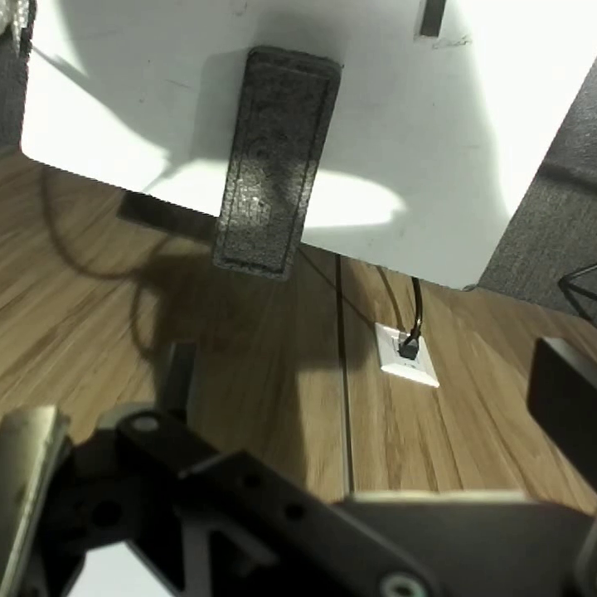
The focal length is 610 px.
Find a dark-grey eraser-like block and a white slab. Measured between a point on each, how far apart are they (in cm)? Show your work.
Dark-grey eraser-like block: at (291, 80), depth ≈ 32.0 cm
White slab: at (453, 100), depth ≈ 33.7 cm
Gap in the image plane ≈ 9.1 cm
Depth gap = 33.7 - 32.0 = 1.7 cm
Distance = sqrt(gap in the image plane^2 + depth gap^2) = sqrt(9.1^2 + 1.7^2) = 9.3 cm
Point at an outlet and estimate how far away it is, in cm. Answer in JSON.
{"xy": [413, 370], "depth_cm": 86.0}
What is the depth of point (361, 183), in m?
0.36
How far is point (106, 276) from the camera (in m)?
0.88
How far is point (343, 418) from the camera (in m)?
0.71
